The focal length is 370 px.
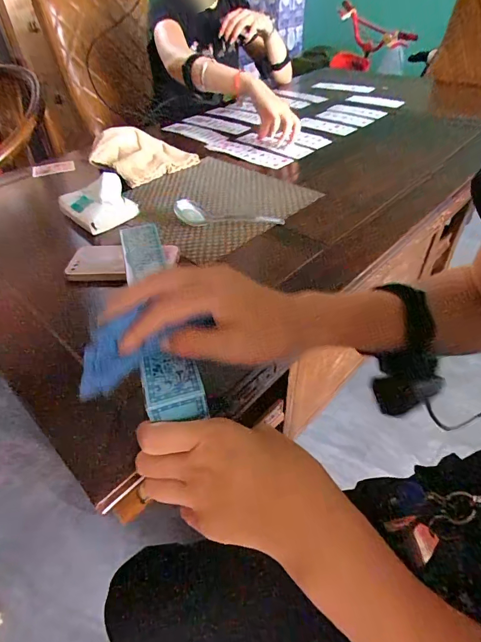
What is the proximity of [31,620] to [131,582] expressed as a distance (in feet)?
1.68

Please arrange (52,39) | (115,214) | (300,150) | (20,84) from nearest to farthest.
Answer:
1. (115,214)
2. (300,150)
3. (20,84)
4. (52,39)

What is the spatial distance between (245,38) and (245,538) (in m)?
1.21

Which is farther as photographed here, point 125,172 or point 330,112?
point 330,112

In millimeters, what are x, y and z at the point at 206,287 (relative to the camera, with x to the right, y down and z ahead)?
(-25, -24, 260)

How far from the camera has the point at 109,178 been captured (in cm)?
58.1

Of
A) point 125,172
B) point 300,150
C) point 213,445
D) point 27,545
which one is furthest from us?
point 27,545

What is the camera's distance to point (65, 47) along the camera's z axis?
4.098 ft

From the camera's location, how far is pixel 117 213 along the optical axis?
1.903ft

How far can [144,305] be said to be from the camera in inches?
10.01

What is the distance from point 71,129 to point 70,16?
0.38 metres

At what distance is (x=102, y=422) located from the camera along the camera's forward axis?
0.32 meters

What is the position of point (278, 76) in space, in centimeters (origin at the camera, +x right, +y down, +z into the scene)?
(12.1, -79.7, 120.9)

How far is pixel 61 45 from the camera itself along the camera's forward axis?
126.7 centimetres

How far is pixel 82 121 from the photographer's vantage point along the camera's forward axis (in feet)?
3.85

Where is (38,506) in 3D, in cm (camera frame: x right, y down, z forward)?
(-54.8, 49.9, 99.5)

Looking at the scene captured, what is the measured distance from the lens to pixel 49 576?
2.808 feet

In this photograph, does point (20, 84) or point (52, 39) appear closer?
point (20, 84)

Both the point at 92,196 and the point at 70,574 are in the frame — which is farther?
the point at 70,574

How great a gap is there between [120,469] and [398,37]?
2.44 metres

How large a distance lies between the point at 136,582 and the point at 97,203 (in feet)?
1.73

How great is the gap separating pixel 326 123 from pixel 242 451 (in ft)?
3.02

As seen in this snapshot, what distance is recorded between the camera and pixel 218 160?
0.77 meters
